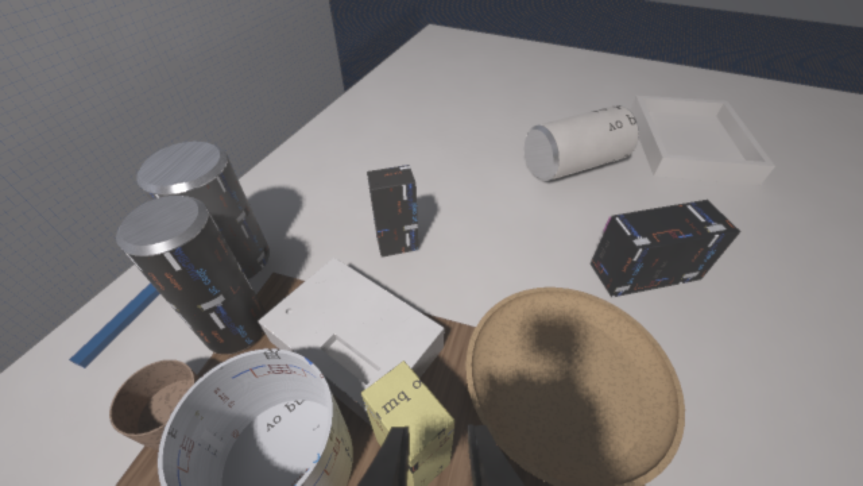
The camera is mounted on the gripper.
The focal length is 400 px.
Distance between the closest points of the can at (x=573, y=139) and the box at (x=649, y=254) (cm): 11.2
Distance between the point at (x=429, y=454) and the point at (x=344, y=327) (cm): 12.6
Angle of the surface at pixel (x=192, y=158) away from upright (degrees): 90
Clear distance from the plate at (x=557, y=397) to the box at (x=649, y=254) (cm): 2.0
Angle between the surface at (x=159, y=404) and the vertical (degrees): 90
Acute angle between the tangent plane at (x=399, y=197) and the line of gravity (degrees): 0
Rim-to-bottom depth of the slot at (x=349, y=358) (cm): 1.0
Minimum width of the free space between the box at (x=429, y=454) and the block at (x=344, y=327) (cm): 0.5
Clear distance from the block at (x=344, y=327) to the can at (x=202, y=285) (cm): 0.8
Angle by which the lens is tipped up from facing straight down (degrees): 42
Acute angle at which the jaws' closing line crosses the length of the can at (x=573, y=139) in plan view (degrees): 23
